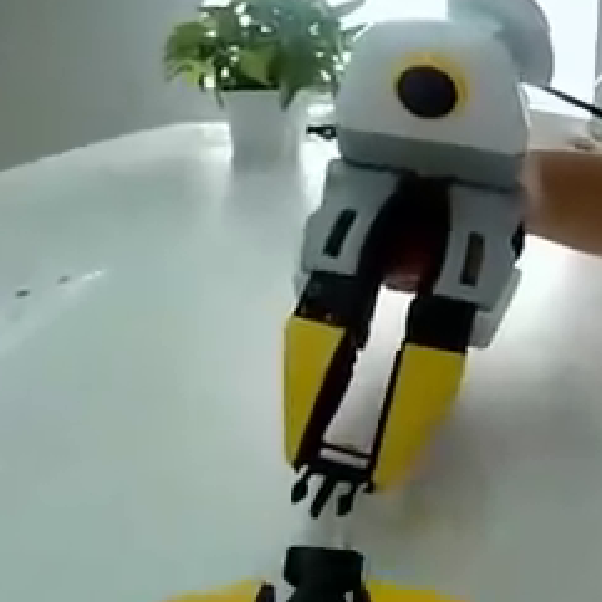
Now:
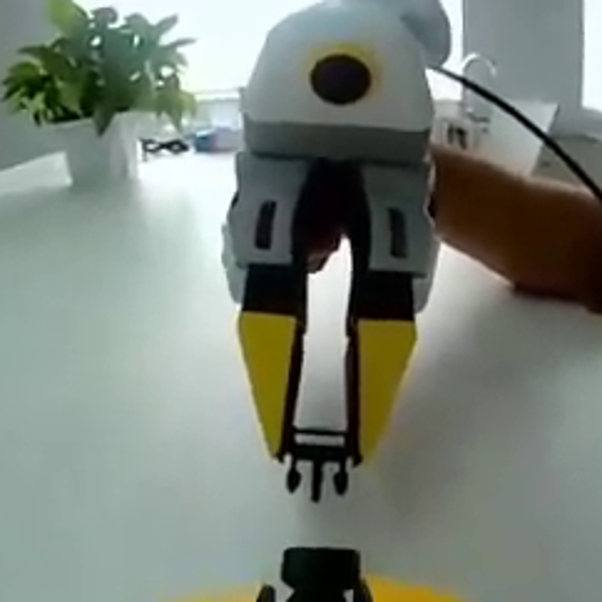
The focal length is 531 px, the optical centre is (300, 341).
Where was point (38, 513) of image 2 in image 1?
[477, 538]
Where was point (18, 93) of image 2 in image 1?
[184, 54]
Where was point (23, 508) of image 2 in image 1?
[454, 532]
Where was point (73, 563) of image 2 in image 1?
[551, 592]
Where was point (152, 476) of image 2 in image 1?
[577, 492]
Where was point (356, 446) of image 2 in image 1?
moved
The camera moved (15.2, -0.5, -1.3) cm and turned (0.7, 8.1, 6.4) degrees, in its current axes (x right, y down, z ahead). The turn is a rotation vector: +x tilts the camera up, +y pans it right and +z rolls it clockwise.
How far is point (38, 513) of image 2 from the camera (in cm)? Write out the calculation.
In image 1: (477, 538)
Lens distortion: too large to triangulate
Depth by eye ≈ 18.8 cm
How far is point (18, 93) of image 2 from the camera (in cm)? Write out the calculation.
In image 1: (184, 54)
Lens distortion: too large to triangulate
Depth by eye ≈ 80.3 cm
